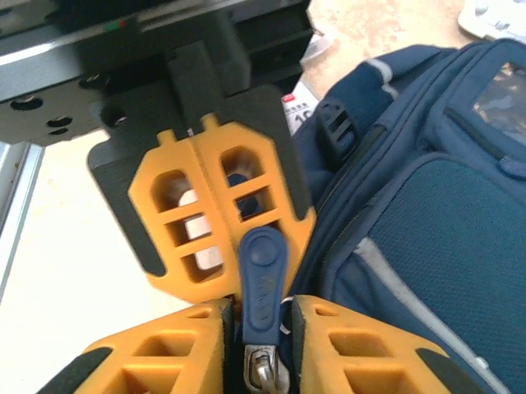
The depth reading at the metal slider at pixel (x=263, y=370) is 3.2 inches.
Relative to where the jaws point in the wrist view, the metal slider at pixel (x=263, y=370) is 0.2 inches down.
